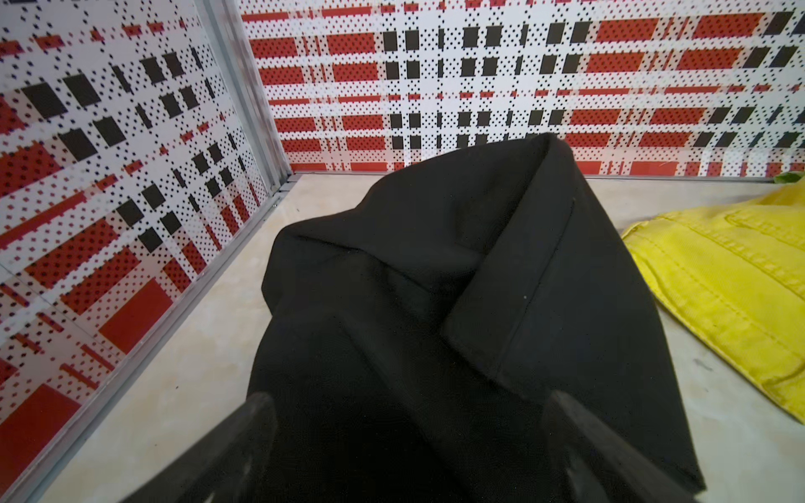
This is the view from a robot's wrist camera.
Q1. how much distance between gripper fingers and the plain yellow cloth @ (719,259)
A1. 306 mm

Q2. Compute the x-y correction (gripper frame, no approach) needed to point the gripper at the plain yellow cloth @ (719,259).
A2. right 268 mm, down 27 mm

